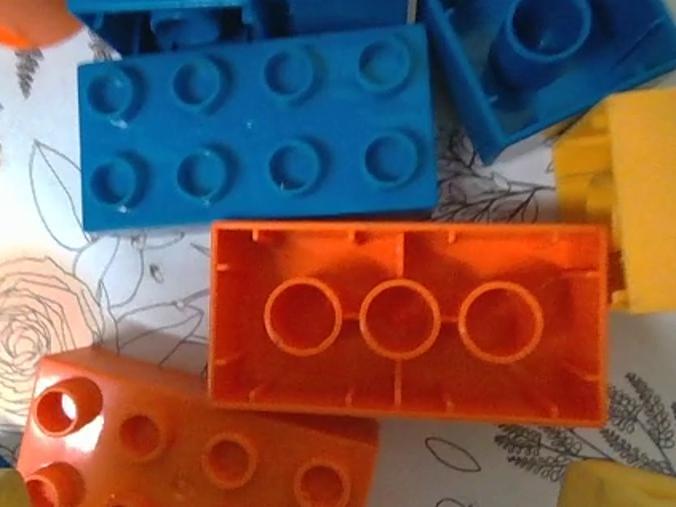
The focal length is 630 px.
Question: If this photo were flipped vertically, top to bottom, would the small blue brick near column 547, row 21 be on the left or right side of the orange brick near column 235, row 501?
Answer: right

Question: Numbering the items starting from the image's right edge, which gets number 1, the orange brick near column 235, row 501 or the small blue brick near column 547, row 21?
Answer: the small blue brick

